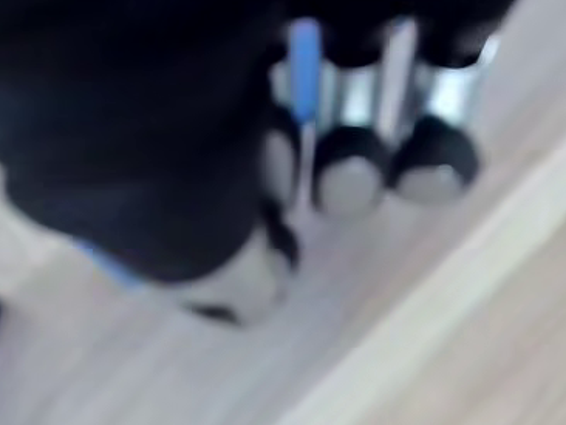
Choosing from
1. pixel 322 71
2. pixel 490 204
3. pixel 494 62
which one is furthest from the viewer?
pixel 494 62

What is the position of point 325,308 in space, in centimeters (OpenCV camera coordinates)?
(1.4, 3.2, 15.3)

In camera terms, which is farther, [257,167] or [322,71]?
[322,71]

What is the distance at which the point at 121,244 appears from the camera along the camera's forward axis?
2.83 inches

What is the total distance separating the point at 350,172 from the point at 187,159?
0.152ft

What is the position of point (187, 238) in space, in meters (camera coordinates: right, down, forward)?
(-0.015, 0.004, 0.075)

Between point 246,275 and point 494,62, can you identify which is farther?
point 494,62

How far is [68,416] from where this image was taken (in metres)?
0.197

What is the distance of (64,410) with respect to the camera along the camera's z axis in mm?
203

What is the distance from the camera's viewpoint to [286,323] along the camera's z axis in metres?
0.159

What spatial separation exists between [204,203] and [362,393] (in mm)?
96

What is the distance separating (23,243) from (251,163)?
0.388 meters

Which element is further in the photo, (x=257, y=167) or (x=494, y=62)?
(x=494, y=62)

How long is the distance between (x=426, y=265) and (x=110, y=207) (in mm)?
104

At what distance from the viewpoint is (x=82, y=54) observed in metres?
0.052

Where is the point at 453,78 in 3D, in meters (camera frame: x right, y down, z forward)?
(0.037, -0.029, 0.104)

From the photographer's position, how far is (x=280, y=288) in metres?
0.105

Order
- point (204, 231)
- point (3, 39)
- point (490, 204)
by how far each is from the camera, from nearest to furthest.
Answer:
point (3, 39) → point (204, 231) → point (490, 204)

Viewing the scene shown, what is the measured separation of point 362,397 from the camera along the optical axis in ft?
0.464

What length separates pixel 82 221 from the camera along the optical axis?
0.068m

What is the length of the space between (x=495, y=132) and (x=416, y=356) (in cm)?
7.3

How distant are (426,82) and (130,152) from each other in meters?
0.071

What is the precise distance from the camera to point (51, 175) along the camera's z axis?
62 millimetres
